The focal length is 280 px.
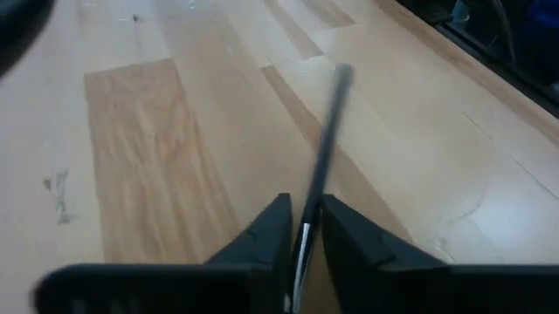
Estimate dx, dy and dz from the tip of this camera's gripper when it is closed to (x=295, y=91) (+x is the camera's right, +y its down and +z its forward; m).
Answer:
(-0.004, -0.048, 0.008)

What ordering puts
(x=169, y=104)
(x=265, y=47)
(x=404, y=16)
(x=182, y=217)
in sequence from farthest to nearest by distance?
(x=404, y=16), (x=265, y=47), (x=169, y=104), (x=182, y=217)

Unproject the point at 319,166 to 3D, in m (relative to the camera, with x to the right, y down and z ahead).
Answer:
(0.013, 0.002, 0.100)

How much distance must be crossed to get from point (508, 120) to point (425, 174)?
0.051 metres

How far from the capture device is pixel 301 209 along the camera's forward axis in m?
0.091

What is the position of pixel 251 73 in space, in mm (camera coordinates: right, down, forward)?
(-13, -37, 121)

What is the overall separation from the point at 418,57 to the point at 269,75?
73 mm

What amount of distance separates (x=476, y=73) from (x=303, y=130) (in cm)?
9.1

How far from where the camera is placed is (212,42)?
0.131 m

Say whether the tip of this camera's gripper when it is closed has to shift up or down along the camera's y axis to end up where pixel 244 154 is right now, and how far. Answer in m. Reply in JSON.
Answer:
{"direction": "up", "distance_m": 0.021}

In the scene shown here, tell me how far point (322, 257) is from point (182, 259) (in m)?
0.041

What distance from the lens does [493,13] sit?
171mm

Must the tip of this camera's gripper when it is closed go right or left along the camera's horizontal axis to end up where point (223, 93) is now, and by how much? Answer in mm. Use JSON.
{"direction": "left", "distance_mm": 34}

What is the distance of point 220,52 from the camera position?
127 mm

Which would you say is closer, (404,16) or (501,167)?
(501,167)

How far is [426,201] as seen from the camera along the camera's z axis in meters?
0.095

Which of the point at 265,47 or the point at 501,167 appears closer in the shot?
the point at 501,167

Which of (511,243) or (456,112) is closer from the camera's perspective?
(511,243)

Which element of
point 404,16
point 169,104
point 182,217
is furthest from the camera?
point 404,16

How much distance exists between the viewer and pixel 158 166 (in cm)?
9.7

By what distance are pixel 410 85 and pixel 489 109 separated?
3.4 cm

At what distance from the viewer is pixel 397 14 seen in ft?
0.500

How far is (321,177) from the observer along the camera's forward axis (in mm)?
98

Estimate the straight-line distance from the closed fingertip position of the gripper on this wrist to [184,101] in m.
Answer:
0.064

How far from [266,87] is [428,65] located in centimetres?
7.7

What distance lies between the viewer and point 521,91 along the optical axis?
127 millimetres

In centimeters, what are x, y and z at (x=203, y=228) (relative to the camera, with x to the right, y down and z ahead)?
(-2.3, 2.1, 8.4)
